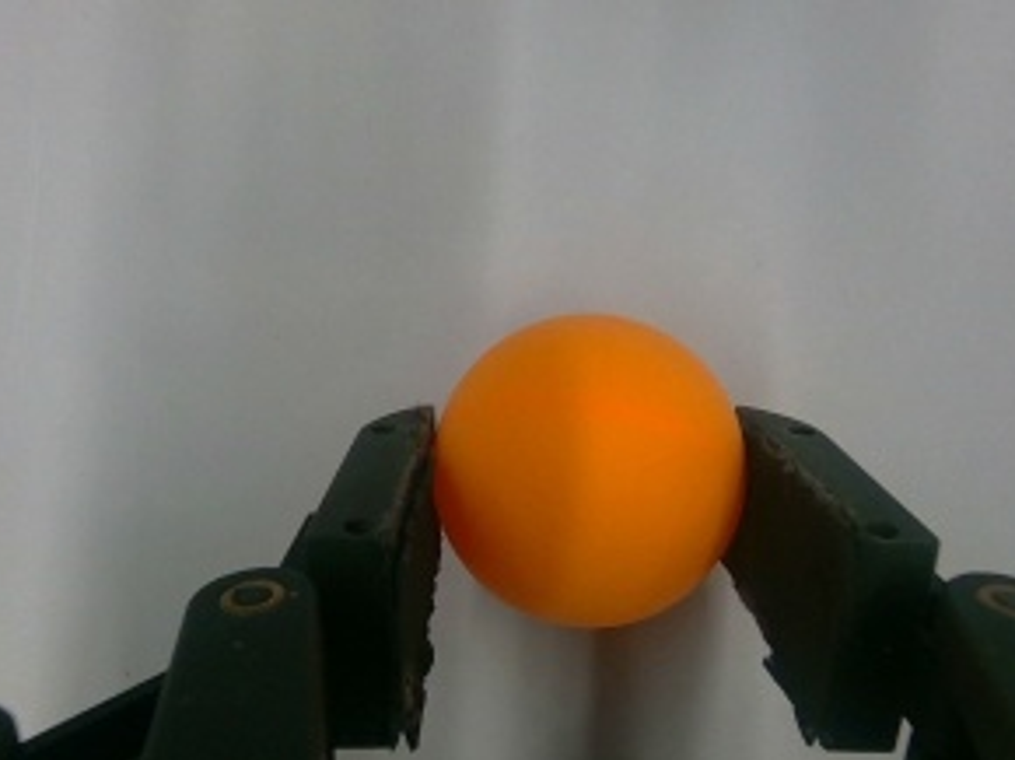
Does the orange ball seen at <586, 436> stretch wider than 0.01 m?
yes
